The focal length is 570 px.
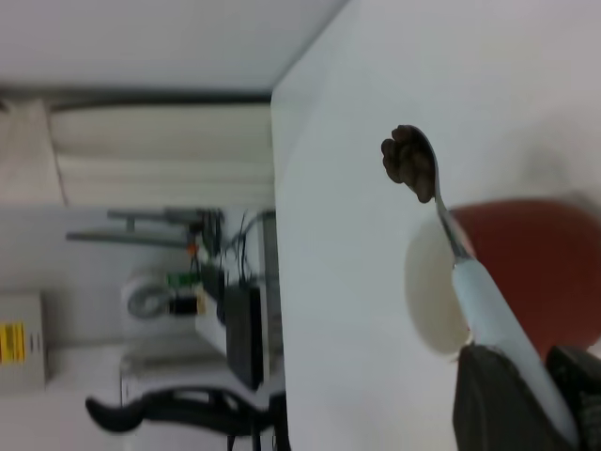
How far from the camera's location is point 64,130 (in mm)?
810

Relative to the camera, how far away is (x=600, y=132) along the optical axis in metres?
0.303

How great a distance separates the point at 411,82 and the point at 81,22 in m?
0.381

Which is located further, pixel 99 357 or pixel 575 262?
pixel 99 357

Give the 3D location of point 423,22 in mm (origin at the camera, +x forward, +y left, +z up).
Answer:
(469, -104, 170)

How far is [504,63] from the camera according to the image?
37.4cm

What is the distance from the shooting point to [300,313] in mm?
833

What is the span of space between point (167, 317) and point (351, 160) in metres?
2.240

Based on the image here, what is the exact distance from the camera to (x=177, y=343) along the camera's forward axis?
2751mm

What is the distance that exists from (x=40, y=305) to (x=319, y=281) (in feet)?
6.967

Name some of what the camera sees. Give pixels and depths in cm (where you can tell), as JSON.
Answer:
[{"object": "spoon", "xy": [488, 316]}, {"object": "red cup", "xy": [535, 272], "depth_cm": 27.4}, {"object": "loaded bowl", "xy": [407, 162]}]

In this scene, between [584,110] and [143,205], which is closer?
[584,110]

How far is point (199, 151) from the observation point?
87.9 centimetres

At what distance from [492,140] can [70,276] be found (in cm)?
243.4

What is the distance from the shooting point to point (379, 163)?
554 millimetres

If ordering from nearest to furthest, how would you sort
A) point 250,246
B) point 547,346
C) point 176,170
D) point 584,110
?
point 547,346 < point 584,110 < point 176,170 < point 250,246

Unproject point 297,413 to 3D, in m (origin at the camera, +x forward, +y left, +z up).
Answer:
(0.879, -0.003, -0.281)

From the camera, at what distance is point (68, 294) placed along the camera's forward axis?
2.542 metres
